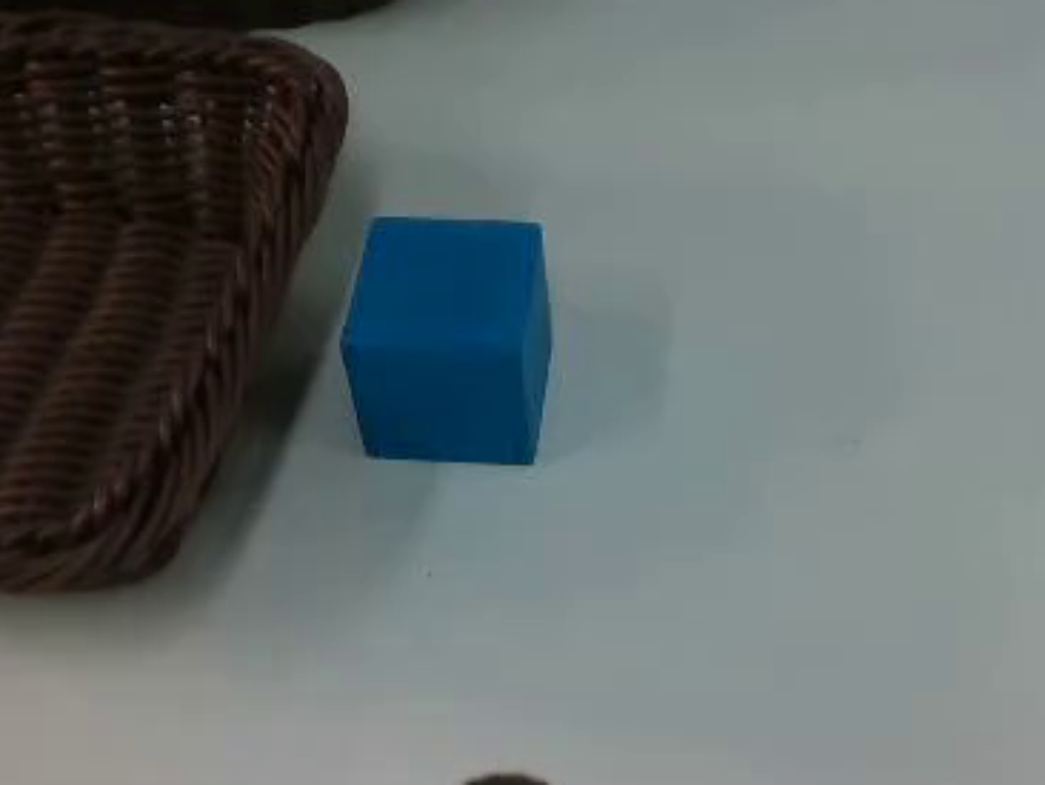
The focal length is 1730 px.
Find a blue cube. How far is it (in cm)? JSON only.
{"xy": [449, 343], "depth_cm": 46.0}
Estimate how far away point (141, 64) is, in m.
0.52
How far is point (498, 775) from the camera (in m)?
0.43
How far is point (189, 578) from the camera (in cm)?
47.6
